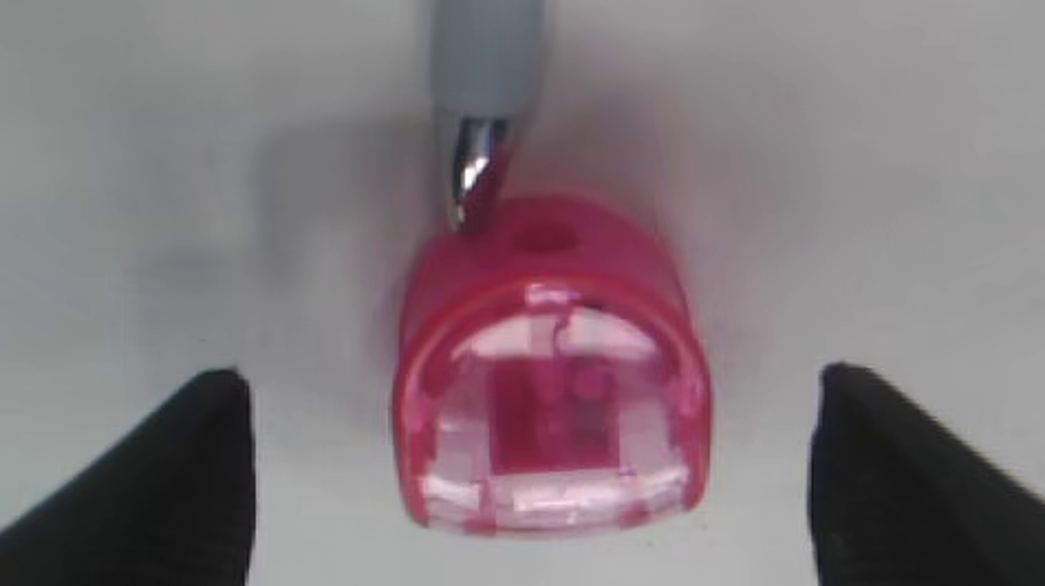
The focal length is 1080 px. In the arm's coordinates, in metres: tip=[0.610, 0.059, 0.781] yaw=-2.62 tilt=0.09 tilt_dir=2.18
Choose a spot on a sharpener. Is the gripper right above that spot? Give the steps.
Sharpener: at (552, 384)
Where the gripper would land: (535, 446)
Gap right in the image ≈ 0.001 m
Gap up in the image ≈ 0.008 m
Image right, in the arm's axes = (cos(yaw), sin(yaw)) = (cos(-2.62), sin(-2.62)) = (-0.867, -0.498)
Image up, in the arm's axes = (-sin(yaw), cos(yaw)) = (0.498, -0.867)
Move = gap right × image right + gap up × image up = 0.001 × (-0.867, -0.498) + 0.008 × (0.498, -0.867) = (0.003, -0.007) m
Goal = tip + move = (0.610, 0.059) + (0.003, -0.007) = (0.613, 0.052) m
Length of the move = √(0.003² + (-0.007)²) = 0.008 m
Lined up (within 0.02 m)? 0.008 < 0.02, so yes
